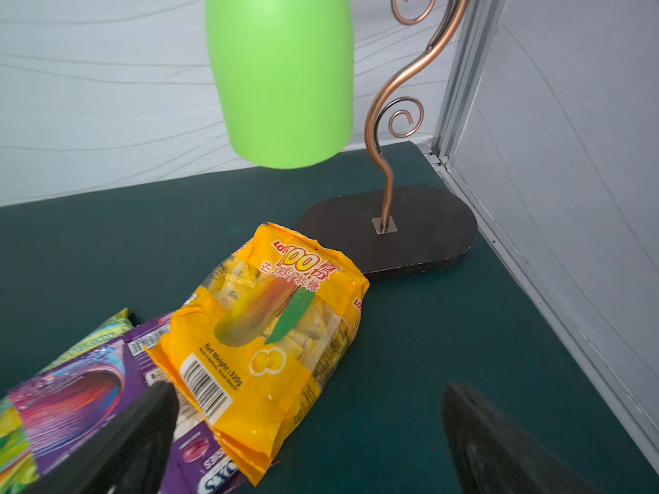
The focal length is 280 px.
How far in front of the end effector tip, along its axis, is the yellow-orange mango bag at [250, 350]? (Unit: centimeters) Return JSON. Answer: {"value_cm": 10.4}
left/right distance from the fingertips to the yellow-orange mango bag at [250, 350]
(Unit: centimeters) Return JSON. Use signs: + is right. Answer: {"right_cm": -4.6}
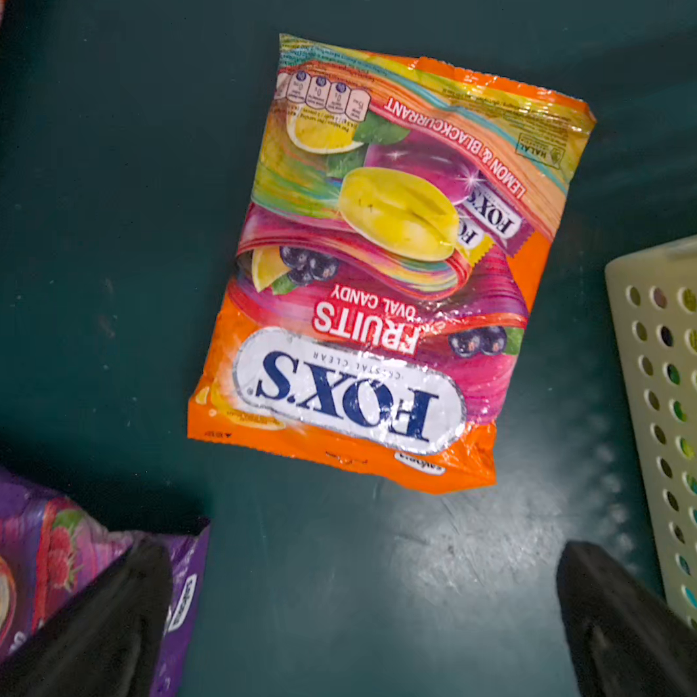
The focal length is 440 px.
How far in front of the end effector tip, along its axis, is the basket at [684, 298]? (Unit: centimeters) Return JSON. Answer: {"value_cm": 8.5}
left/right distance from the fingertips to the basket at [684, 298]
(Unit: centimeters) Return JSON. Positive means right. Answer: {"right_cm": 11.7}
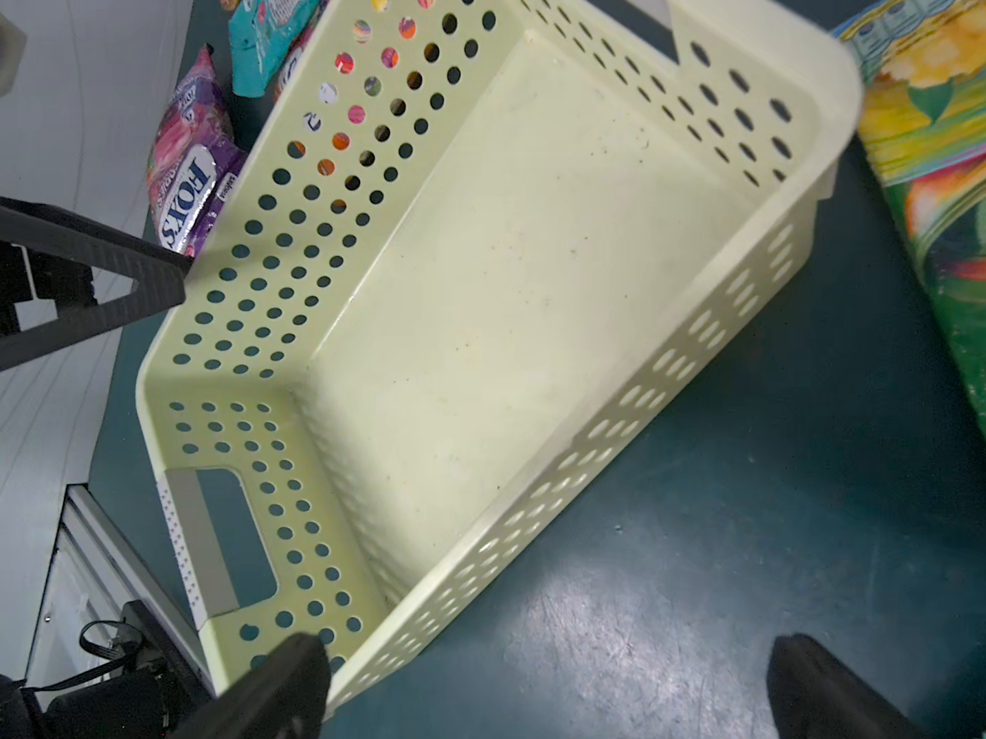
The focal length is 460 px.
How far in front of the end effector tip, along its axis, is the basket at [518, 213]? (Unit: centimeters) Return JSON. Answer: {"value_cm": 19.5}
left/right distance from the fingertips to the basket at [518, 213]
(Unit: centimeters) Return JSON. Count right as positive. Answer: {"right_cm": -1.4}
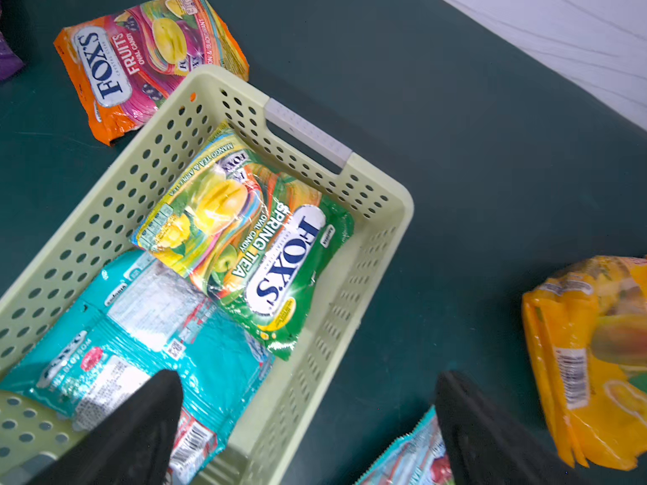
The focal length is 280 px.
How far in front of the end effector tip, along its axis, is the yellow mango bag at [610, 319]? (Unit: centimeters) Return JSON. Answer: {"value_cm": 11.8}
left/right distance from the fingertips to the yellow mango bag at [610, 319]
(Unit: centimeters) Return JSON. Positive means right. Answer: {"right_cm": 25.4}
